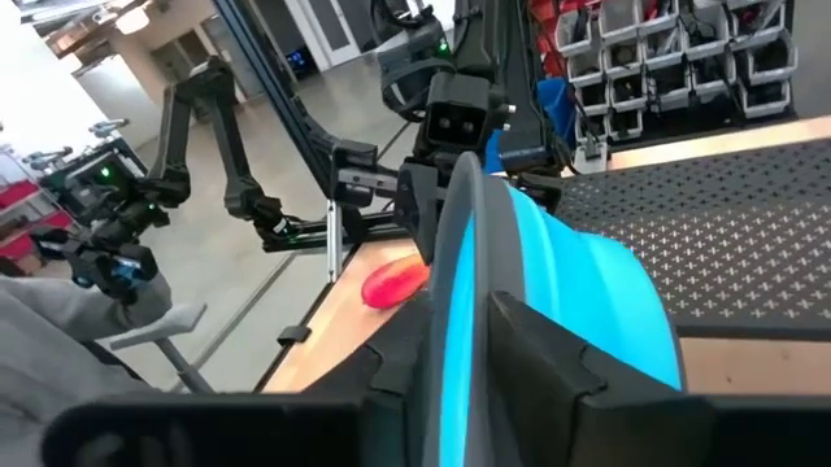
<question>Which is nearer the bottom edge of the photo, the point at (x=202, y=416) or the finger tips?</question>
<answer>The point at (x=202, y=416) is nearer the bottom of the photo than the finger tips.</answer>
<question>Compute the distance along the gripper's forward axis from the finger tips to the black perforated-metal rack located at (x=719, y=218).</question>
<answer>Approx. 25.2 centimeters.</answer>
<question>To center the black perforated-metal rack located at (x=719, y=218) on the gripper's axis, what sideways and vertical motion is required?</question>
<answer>You'd move 25.2 centimeters right and 5.7 centimeters down.</answer>
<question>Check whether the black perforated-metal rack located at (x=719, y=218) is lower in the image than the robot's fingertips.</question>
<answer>No.</answer>
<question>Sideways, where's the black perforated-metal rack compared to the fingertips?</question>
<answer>Roughly 25.2 centimeters right for the black perforated-metal rack.</answer>
